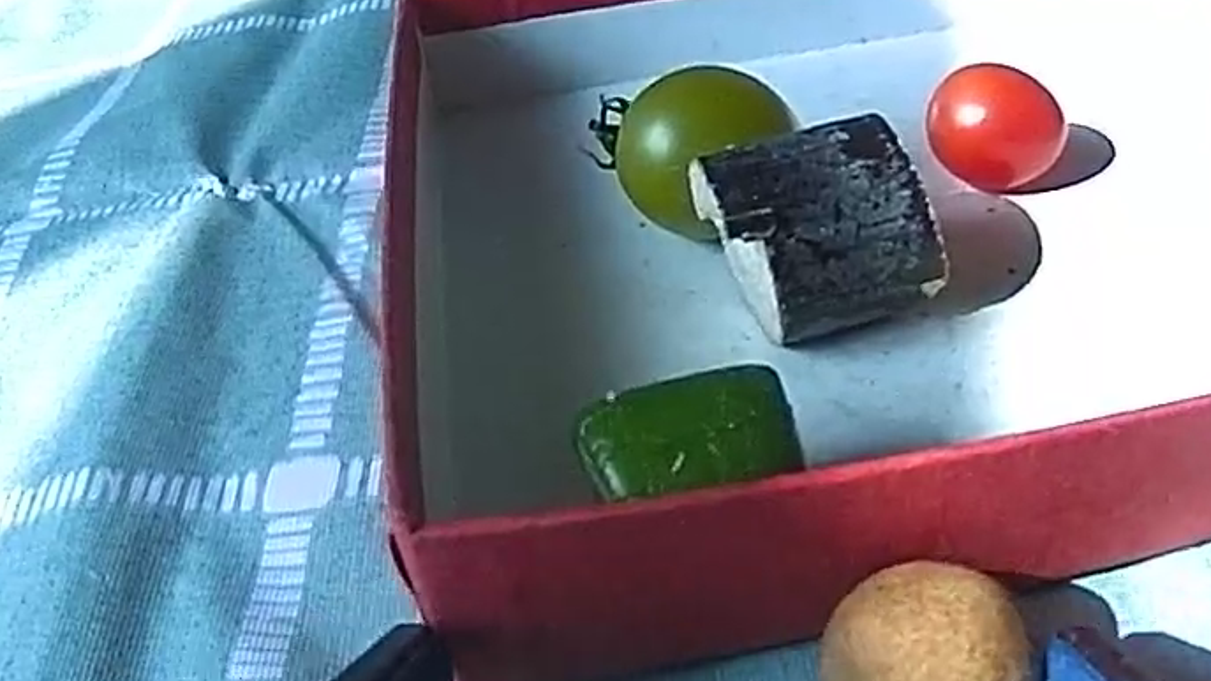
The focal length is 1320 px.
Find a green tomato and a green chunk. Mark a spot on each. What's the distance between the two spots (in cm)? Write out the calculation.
Green tomato: at (705, 106), depth ≈ 23.7 cm
Green chunk: at (716, 426), depth ≈ 16.8 cm
Difference in the image plane ≈ 5.3 cm
Depth difference = 23.7 − 16.8 = 6.9 cm
Straight-line distance = √(difference in the image plane² + depth difference²) = √(5.3² + 6.9²) = 8.7 cm
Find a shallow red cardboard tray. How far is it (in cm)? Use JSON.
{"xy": [549, 584], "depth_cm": 15.6}
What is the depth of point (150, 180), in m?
0.294
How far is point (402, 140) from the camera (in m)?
0.242
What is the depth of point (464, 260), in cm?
25.6
